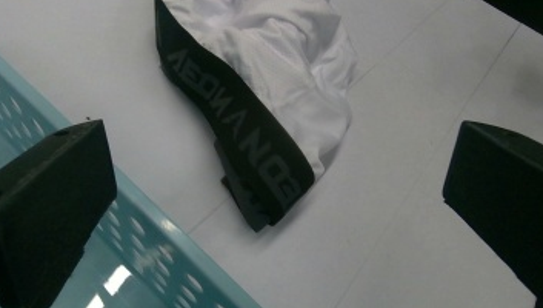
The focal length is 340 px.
1. Depth reading at the garment @ (271, 48)? Tell me briefly.
22.3 centimeters or so.
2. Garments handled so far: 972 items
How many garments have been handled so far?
So far, 972 items have been handled.
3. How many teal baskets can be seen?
One.
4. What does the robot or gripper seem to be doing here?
It seems to be picking up or handling a piece of clothing beside a basket.
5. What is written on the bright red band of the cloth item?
The band is black, not red.
6. From this vantage point, how far off is the spot at pixel (525, 202)? Tell me briefly.
About 6.9 centimeters from the camera.
